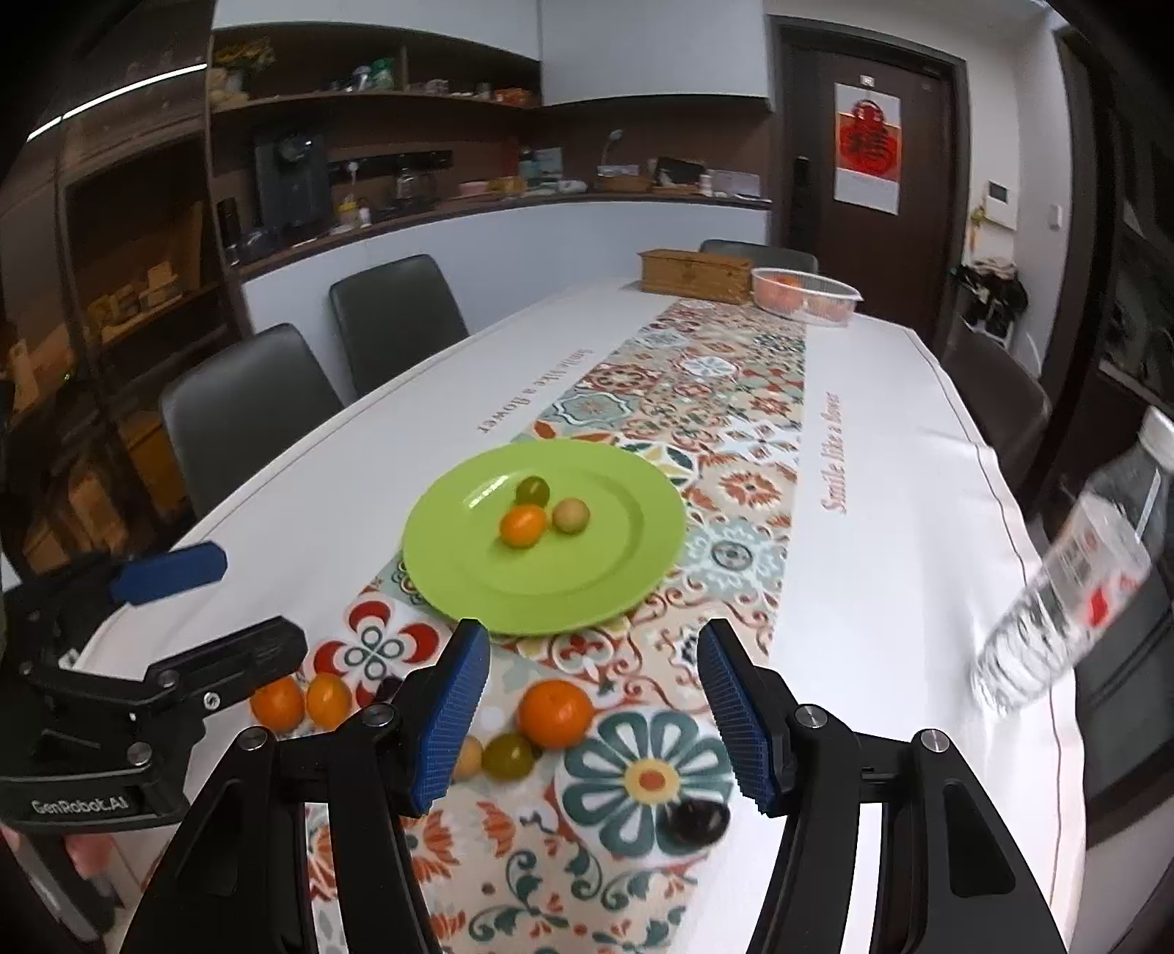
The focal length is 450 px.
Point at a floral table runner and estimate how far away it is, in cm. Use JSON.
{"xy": [564, 859], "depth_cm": 17.4}
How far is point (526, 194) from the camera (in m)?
1.774
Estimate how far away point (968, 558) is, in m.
0.309
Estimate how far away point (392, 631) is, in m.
0.287
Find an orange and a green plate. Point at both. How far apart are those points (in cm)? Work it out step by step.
Orange: pixel (556, 713), depth ≈ 21.0 cm
Green plate: pixel (564, 584), depth ≈ 31.2 cm
Offset in the image plane ≈ 5.0 cm
Depth offset = 31.2 − 21.0 = 10.2 cm
Straight-line distance = √(offset in the image plane² + depth offset²) = √(5.0² + 10.2²) = 11.4 cm
